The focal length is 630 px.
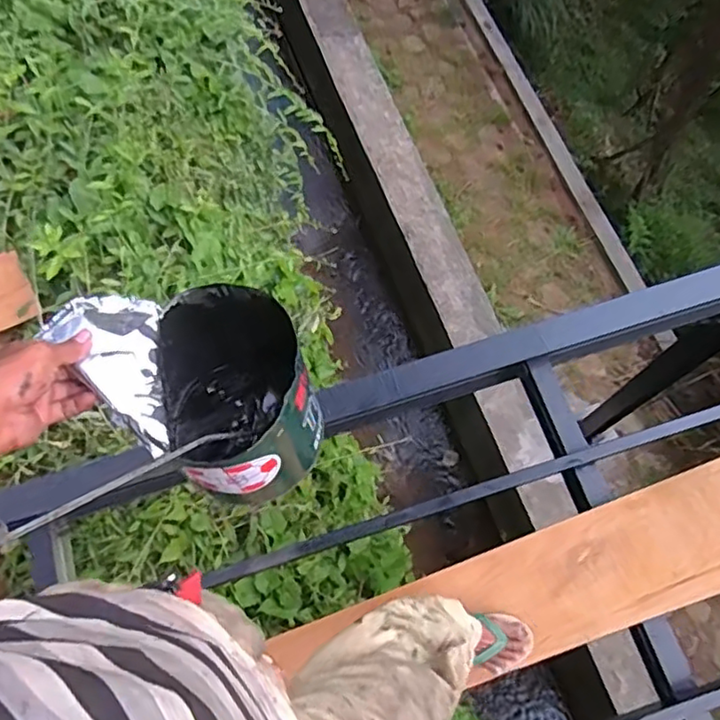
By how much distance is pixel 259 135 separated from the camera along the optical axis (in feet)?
8.495

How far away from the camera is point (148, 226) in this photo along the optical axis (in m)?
1.868

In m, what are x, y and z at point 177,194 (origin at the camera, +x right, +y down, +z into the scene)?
(-0.569, -0.517, 1.960)

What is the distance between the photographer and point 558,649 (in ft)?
4.090

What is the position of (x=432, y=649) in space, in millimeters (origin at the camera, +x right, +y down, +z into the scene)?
(111, 443, 961)

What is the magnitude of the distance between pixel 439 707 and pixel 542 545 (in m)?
0.604

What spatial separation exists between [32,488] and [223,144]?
1.434 m

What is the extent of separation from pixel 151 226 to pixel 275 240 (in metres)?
0.684

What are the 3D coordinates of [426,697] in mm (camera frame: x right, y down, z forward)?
(81, 413, 767)

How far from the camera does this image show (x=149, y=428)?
23.28 inches

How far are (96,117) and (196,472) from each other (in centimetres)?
165.9

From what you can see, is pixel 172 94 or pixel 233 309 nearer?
pixel 233 309

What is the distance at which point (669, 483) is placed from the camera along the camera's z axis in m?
1.331

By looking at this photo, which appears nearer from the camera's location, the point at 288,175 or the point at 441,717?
the point at 441,717

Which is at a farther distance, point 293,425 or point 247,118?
point 247,118

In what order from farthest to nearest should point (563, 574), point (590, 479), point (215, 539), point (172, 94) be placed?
point (172, 94) > point (215, 539) > point (590, 479) > point (563, 574)

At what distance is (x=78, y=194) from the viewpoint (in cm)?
176.2

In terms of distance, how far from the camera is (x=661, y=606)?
125.9 centimetres

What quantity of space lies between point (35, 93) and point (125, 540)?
130.3 centimetres

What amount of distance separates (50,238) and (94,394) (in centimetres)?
111.3

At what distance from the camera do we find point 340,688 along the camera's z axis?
0.707 meters

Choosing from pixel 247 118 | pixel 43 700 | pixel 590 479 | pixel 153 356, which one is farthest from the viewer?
pixel 247 118

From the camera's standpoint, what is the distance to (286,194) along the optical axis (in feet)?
9.366
